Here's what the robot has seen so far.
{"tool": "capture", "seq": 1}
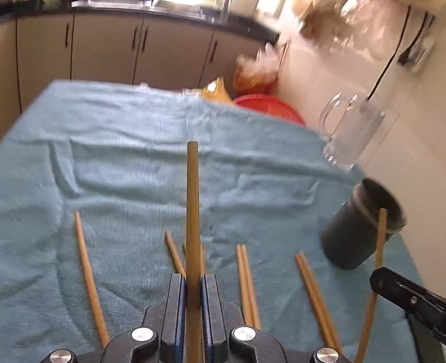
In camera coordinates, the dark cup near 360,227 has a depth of 28cm.
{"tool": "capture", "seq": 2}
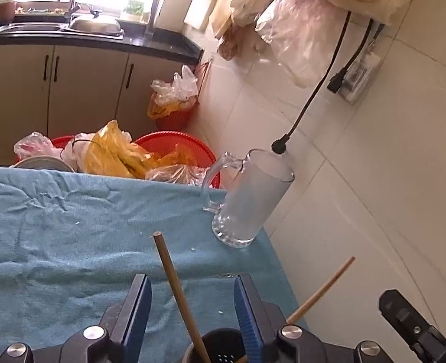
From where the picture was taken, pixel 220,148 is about 96cm away.
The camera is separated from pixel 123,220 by 39cm.
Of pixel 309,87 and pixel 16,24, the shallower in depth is pixel 309,87.
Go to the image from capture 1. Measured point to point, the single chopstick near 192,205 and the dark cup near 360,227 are 23cm apart.
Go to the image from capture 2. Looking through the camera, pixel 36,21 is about 114cm away.
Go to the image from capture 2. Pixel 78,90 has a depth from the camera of 112cm.
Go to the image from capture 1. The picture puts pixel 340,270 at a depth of 32cm.
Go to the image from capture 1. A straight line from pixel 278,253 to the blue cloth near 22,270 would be 28cm long.
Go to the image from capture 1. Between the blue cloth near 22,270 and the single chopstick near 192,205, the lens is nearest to the single chopstick.
